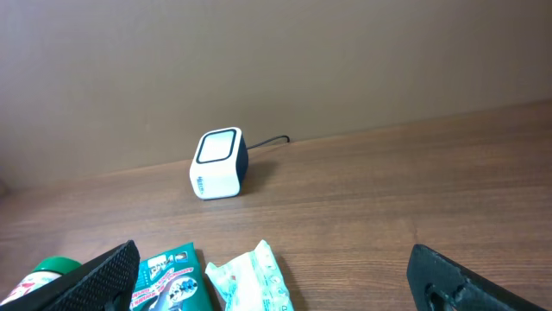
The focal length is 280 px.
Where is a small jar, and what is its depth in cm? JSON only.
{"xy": [56, 266], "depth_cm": 33.8}
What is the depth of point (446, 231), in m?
0.316
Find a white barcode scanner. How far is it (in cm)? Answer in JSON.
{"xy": [221, 159], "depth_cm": 49.4}
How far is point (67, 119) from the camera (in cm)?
70.5
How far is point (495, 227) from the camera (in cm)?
30.5
